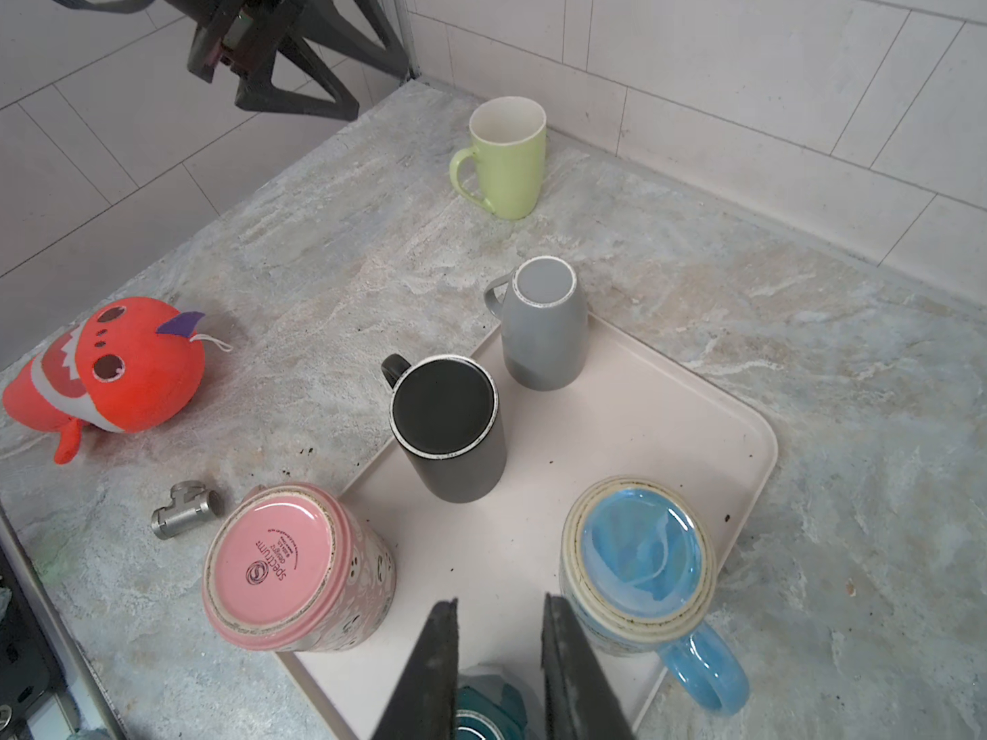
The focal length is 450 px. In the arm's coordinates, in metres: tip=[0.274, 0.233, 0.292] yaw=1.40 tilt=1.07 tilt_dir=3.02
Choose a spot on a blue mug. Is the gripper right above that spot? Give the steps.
Blue mug: at (638, 563)
Going straight down, the gripper lands at: (529, 682)
Offset right in the image ≈ 0.063 m
Offset up in the image ≈ 0.045 m
Image right, in the arm's axes = (cos(yaw), sin(yaw)) = (cos(1.40), sin(1.40)) = (0.170, 0.985)
Image up, in the arm's axes = (-sin(yaw), cos(yaw)) = (-0.985, 0.170)
Move = offset right × image right + offset up × image up = 0.063 × (0.170, 0.985) + 0.045 × (-0.985, 0.170) = (-0.034, 0.070) m
Goal = tip + move = (0.274, 0.233) + (-0.034, 0.070) = (0.240, 0.303) m
Distance to move = √((-0.034)² + 0.070²) = 0.078 m
Lined up (within 0.02 m)? 0.078 ≥ 0.02, so no
